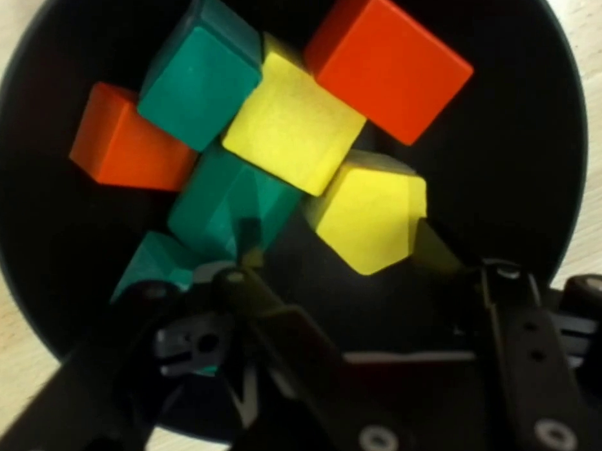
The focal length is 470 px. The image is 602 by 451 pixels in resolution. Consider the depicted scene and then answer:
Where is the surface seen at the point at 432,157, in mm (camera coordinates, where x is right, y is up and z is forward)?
(51, 26, 189)

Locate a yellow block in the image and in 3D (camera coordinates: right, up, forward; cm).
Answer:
(373, 217), at (2.5, 0.3, 16.9)

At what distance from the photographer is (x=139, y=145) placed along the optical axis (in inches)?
5.96

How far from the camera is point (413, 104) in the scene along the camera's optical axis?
149mm

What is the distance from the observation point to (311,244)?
0.684ft

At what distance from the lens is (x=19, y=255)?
0.459ft

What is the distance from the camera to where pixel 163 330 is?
10.4cm

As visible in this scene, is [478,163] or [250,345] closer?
[250,345]

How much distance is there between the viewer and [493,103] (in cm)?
16.8

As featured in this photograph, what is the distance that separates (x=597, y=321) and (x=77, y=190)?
0.514ft

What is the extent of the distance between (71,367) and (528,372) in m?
0.081

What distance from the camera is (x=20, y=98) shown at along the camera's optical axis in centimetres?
12.7

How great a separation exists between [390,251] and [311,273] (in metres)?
0.047

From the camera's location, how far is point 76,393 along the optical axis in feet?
0.263

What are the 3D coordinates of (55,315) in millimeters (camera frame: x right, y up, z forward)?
(-80, -29, 150)

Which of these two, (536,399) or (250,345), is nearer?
(536,399)

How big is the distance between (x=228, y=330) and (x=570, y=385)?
69 millimetres

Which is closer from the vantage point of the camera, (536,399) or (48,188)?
(536,399)
